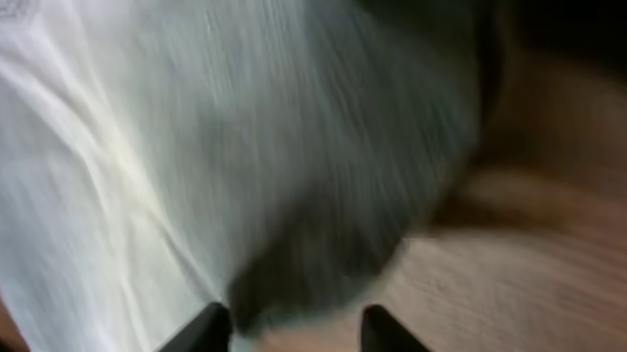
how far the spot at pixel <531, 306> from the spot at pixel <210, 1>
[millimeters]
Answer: About 122 millimeters.
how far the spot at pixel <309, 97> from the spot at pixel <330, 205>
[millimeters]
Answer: About 32 millimeters.
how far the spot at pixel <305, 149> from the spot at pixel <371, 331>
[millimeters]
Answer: About 51 millimeters.
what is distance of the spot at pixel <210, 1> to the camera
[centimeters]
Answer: About 10.3 centimeters.
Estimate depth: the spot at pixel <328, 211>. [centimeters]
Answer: About 11.2 centimeters.
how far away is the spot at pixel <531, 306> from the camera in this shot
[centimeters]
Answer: About 10.8 centimeters.
